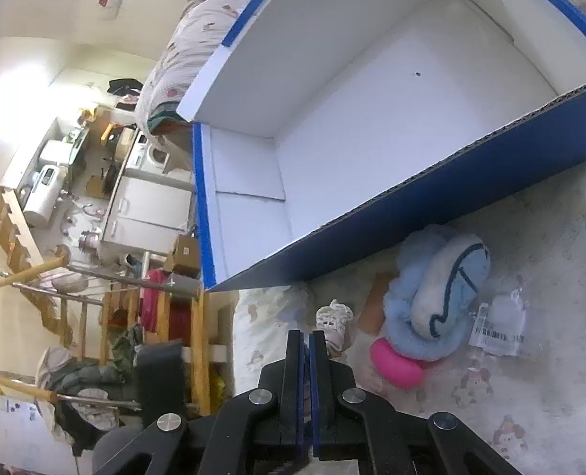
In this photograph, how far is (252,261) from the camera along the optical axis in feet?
1.030

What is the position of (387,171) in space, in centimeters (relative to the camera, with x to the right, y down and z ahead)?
(8.4, -6.1, 24.9)

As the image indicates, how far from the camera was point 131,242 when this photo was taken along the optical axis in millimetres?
2331

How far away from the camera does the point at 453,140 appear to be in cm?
19.6

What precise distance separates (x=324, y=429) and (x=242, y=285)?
0.713 feet

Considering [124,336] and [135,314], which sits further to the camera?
[135,314]

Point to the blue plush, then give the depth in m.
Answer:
(435, 297), 0.137 m

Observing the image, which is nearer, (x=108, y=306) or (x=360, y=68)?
(x=360, y=68)

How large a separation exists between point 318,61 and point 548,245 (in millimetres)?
288

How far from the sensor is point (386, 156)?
0.250 meters

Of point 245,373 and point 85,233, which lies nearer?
point 245,373

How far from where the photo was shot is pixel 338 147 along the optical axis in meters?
0.302

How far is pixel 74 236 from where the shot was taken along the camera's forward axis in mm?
2395

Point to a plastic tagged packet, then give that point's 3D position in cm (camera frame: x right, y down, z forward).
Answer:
(497, 326), at (13.1, 5.4, 14.7)

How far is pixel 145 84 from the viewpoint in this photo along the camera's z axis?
864mm

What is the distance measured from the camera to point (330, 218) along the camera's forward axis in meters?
0.306

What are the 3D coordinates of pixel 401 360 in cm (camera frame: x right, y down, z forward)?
(7.1, 8.0, 16.9)

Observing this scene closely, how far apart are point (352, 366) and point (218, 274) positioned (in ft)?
0.513

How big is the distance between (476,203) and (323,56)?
233 mm
